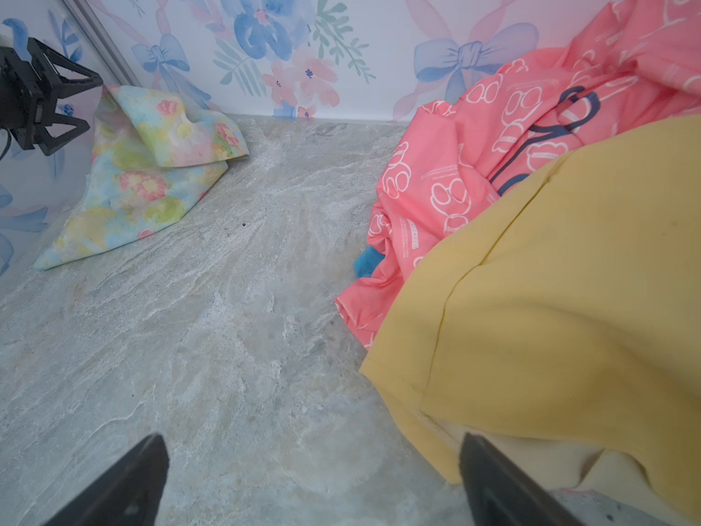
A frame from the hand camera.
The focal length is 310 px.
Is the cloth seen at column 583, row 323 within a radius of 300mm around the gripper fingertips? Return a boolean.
True
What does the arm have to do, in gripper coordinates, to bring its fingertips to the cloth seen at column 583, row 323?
Right 170mm, then down 23mm, then forward 95mm
